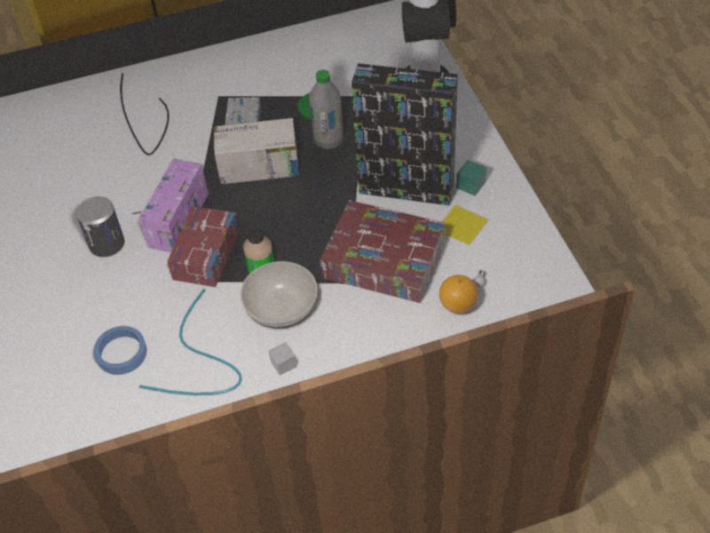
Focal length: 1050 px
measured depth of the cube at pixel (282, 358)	1.90 metres.
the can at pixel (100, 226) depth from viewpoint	2.04 metres.
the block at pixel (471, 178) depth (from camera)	2.14 metres.
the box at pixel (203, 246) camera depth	2.04 metres.
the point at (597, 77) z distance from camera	3.49 metres.
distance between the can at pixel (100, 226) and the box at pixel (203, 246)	0.21 metres.
